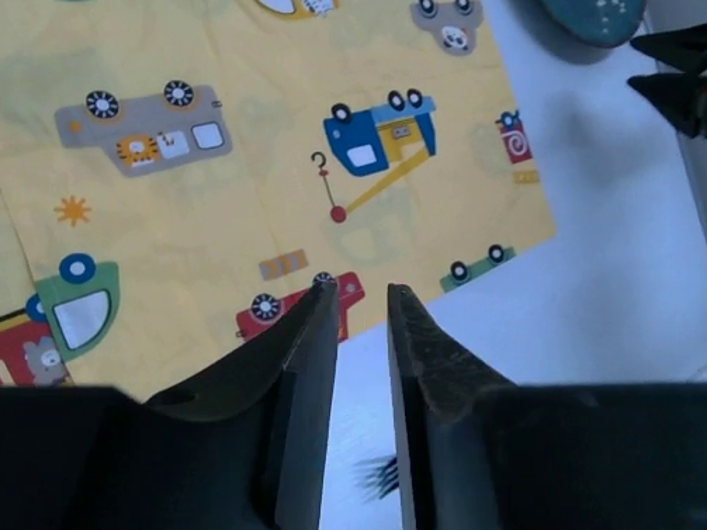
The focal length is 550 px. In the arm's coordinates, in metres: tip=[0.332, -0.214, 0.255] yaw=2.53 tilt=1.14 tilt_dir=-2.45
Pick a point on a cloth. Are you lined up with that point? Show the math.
Cloth: pixel (215, 99)
Where the gripper would land if it went straight down: (182, 315)
Offset right in the image ≈ 0.013 m
Offset up in the image ≈ 0.149 m
Image right, in the arm's axes = (cos(yaw), sin(yaw)) = (cos(2.53), sin(2.53)) = (-0.819, 0.574)
Image up, in the arm's axes = (-sin(yaw), cos(yaw)) = (-0.574, -0.819)
Move = offset right × image right + offset up × image up = 0.013 × (-0.819, 0.574) + 0.149 × (-0.574, -0.819) = (-0.096, -0.115) m
Goal = tip + move = (0.332, -0.214) + (-0.096, -0.115) = (0.236, -0.329) m
Length of the move = √((-0.096)² + (-0.115)²) = 0.150 m
Lined up (within 0.02 m)? 0.150 ≥ 0.02, so no
